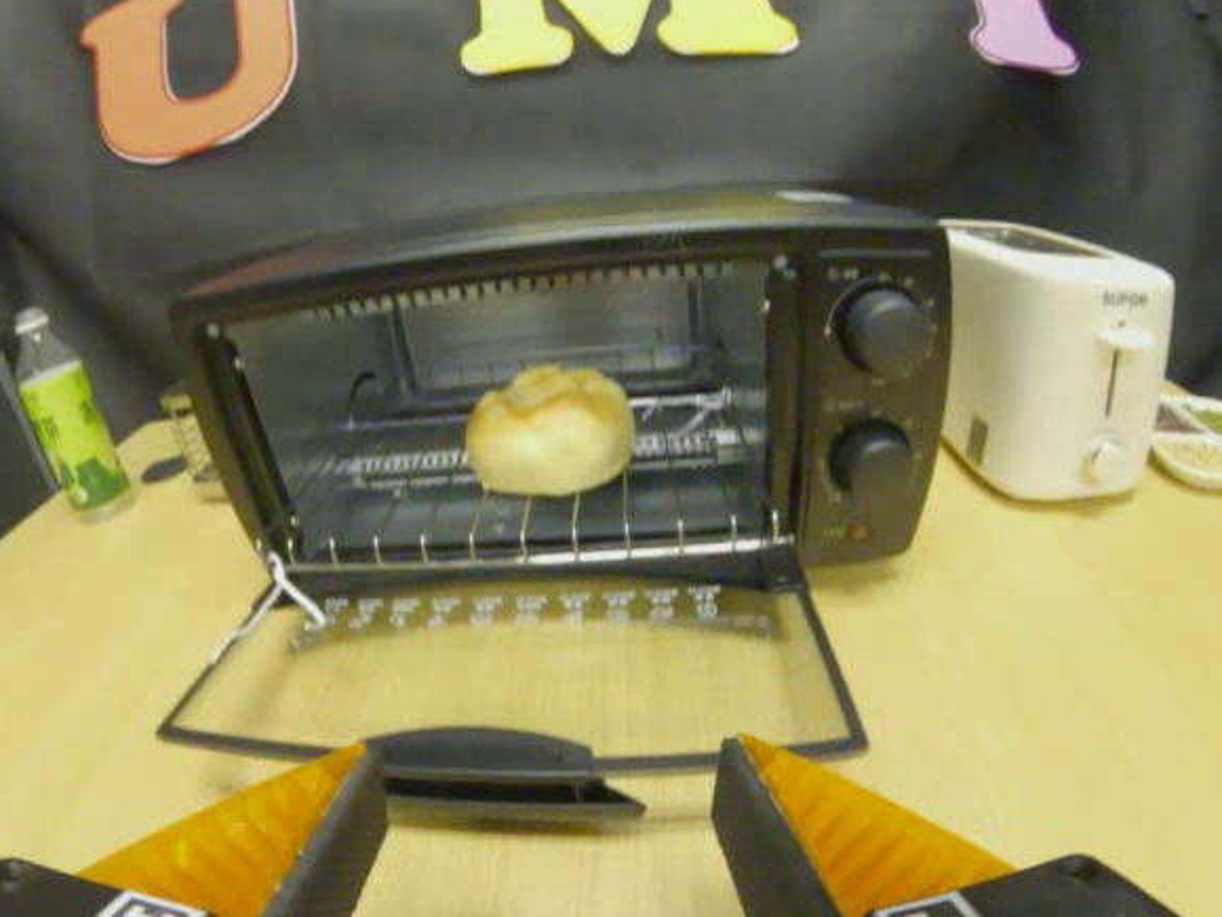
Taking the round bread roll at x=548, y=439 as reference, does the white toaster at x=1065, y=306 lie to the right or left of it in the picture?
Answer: Right.
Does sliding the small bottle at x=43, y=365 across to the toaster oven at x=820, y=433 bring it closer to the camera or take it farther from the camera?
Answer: Closer.
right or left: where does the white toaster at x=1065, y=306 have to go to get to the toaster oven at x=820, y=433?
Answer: Left.
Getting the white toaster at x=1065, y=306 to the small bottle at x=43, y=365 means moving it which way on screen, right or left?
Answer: Left.
